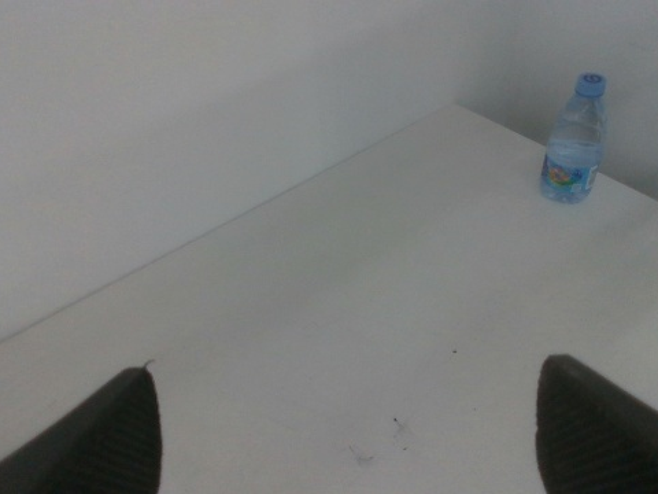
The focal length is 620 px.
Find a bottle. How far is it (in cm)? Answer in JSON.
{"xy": [576, 144], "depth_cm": 73.0}
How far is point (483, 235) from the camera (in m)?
0.746
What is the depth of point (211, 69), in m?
0.671
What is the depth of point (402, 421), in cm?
58.2
